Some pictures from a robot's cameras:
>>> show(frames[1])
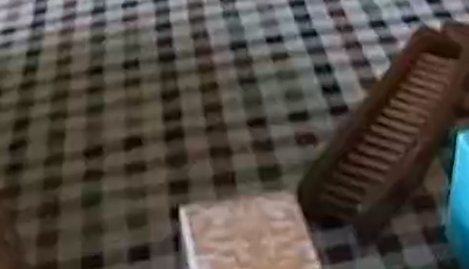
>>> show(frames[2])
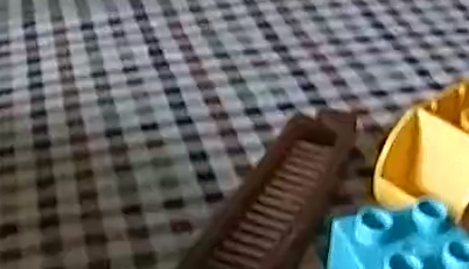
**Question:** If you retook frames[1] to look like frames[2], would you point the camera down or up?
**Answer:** up

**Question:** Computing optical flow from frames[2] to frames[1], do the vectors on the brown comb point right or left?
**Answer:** right

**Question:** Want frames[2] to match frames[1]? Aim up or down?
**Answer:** down

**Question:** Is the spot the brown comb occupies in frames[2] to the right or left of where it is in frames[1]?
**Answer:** left

